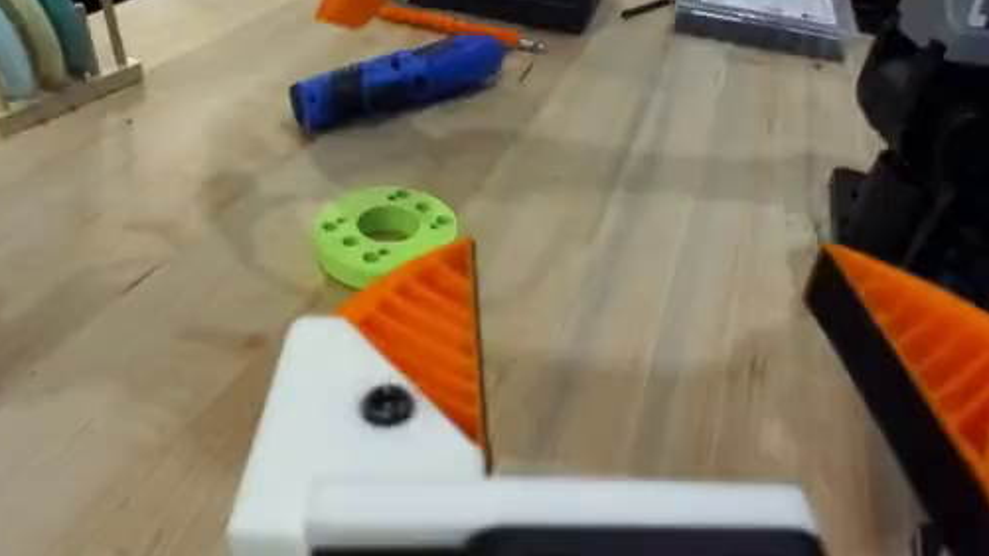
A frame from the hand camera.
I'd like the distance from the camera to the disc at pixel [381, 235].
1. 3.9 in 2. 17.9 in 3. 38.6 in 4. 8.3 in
2
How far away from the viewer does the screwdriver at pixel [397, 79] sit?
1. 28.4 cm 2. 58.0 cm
2
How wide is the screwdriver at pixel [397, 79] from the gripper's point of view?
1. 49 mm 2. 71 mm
1
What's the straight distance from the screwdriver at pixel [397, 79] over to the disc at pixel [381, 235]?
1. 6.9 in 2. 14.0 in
1
